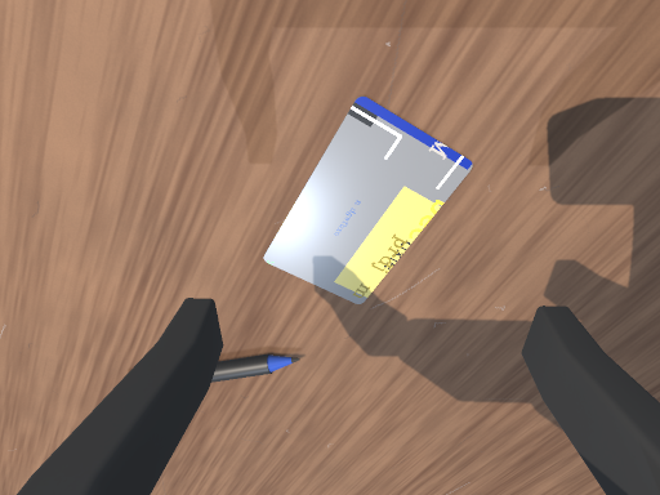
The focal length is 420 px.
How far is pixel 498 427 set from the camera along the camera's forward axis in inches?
10.26

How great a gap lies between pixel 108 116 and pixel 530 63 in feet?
0.511

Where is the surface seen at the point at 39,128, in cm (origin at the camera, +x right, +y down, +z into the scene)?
(-11.3, -4.6, 16.5)

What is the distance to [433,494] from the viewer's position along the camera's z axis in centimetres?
30.5

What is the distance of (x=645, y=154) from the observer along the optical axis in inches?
6.46

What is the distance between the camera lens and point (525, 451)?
0.274 metres

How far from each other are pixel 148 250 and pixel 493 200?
0.506ft

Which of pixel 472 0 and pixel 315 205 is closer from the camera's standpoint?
pixel 472 0

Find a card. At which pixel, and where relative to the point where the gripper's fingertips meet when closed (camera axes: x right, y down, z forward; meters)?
(365, 201), offset (0.002, -0.044, 0.049)

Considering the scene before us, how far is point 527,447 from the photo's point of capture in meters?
0.271

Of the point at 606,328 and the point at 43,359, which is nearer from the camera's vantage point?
the point at 606,328

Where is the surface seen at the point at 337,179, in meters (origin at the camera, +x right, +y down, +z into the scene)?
(0.003, -0.028, 0.172)

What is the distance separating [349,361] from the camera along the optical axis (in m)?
0.232

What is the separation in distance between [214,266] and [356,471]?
0.614ft

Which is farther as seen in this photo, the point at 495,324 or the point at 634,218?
the point at 495,324

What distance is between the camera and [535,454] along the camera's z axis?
0.903 ft

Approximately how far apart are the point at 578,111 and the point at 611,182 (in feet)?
0.118

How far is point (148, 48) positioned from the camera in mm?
148
